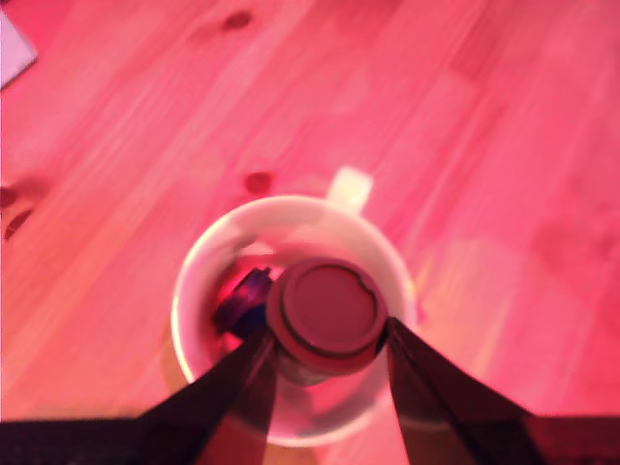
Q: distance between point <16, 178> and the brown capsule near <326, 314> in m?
0.196 m
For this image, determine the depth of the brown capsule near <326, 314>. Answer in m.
0.115 m
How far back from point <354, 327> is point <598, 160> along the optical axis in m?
0.159 m
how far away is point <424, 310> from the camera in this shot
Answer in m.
0.233 m
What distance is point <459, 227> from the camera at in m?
0.249 m
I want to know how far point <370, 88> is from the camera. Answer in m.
0.266 m
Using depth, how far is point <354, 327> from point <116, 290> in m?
0.147 m
